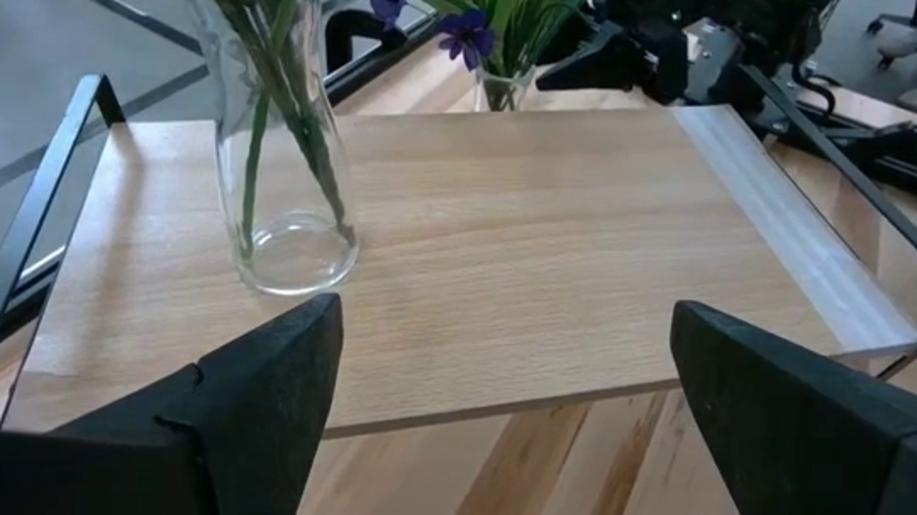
* **gripper-frame up/down to the vase at <283, 170>:** 0.003 m up
* **side offset from the fingertips to the vase at <283, 170>:** 0.084 m left
* **fingers to the vase at <283, 170> forward along the gripper's pointing direction:** 0.118 m
